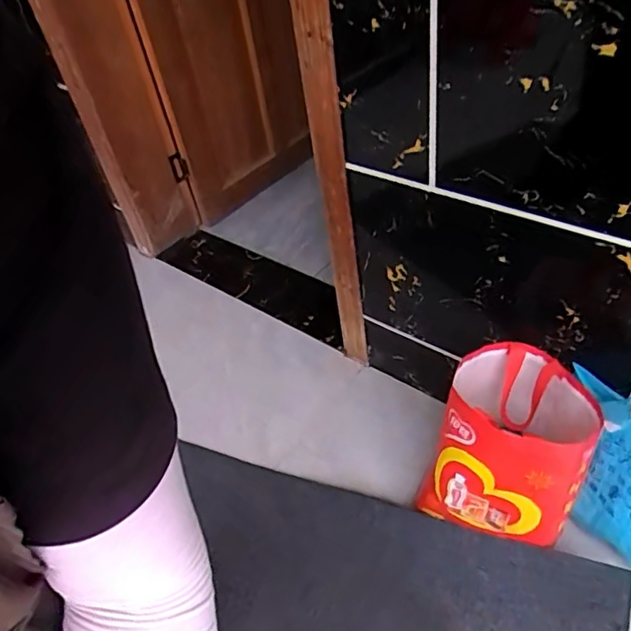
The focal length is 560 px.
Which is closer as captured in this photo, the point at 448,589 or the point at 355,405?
the point at 448,589

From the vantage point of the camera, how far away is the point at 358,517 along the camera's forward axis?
1.147m

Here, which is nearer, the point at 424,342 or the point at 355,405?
the point at 424,342

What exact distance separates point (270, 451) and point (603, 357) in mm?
732

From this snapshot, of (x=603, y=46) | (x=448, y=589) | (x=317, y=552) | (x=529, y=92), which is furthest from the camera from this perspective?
(x=317, y=552)

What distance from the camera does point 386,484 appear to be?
1.196 metres

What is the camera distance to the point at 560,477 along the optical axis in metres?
0.879

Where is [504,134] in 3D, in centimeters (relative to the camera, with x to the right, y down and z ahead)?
(27.5, -26.3, 81.6)

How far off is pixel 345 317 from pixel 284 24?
104.9cm

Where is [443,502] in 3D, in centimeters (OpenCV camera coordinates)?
(23.7, 34.7, 104.2)

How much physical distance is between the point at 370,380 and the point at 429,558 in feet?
1.571

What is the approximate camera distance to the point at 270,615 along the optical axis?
1046mm

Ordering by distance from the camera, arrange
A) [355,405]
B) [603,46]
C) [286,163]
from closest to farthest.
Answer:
[603,46]
[355,405]
[286,163]

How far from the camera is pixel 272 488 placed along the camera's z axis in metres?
1.242

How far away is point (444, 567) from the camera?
103.3 cm

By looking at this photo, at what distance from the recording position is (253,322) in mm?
1653

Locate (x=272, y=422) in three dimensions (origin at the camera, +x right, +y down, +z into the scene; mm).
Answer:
(-105, 263, 1380)

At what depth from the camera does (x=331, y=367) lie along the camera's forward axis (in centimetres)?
147.4

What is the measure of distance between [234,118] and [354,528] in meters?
1.355

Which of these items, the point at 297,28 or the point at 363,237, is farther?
the point at 363,237

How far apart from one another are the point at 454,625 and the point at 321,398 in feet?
1.938

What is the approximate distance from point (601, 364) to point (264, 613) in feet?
2.495

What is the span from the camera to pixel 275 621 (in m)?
1.037
